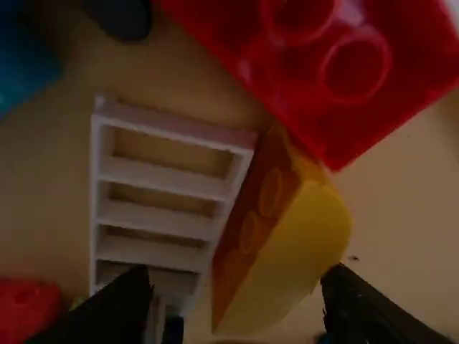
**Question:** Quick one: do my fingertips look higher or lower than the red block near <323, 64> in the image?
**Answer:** Lower.

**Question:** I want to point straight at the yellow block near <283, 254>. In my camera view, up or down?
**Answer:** Up.

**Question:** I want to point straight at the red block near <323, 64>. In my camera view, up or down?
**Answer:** Up.

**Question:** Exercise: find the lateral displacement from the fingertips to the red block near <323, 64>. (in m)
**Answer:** 0.016 metres to the right.

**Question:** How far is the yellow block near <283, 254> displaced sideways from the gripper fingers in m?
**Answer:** 0.011 metres to the right.

